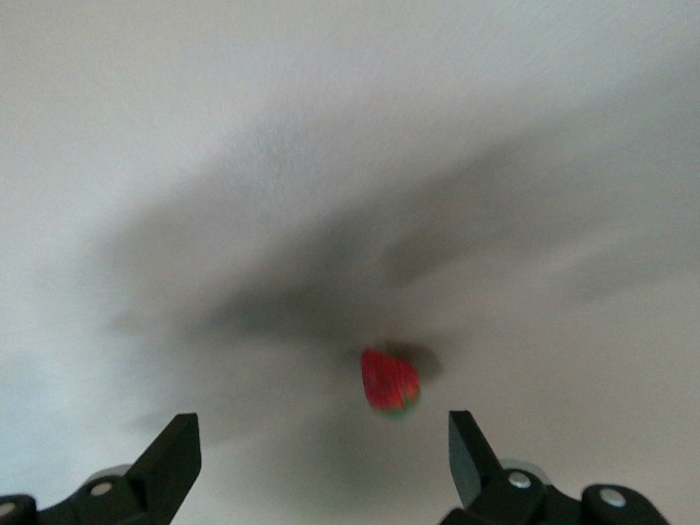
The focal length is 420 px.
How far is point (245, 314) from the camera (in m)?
0.256
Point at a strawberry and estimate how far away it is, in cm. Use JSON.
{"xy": [389, 377], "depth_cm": 22.3}
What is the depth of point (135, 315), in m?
0.278
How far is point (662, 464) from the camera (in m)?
0.232
